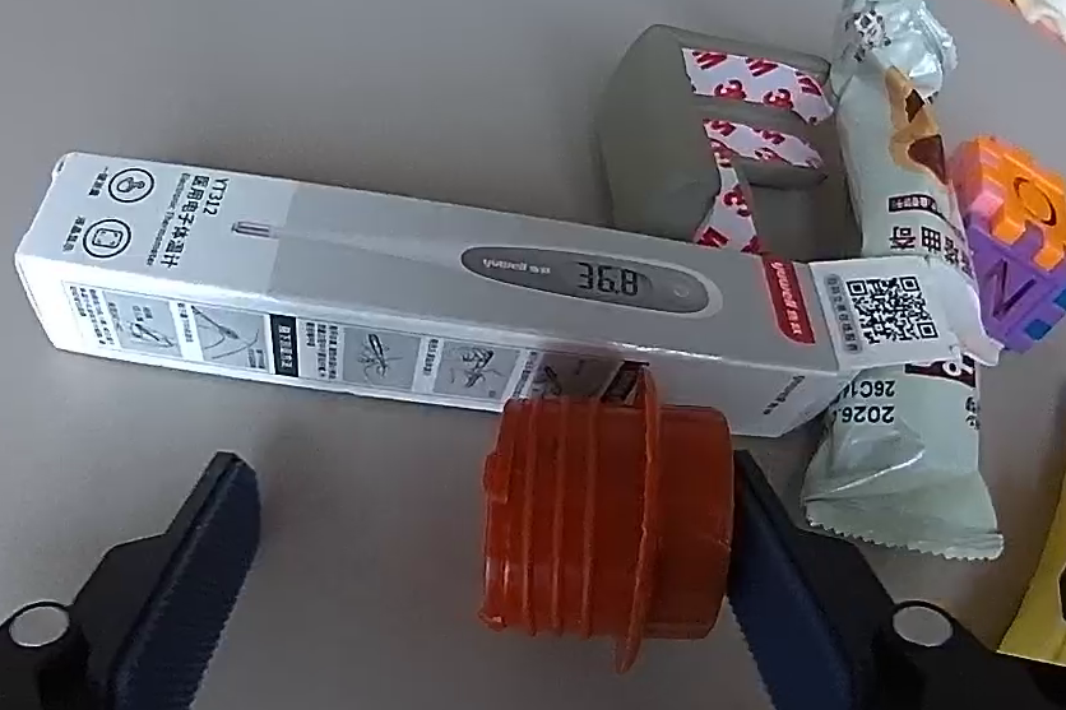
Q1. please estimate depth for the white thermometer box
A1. 11.5 cm

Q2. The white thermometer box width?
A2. 3.4 cm

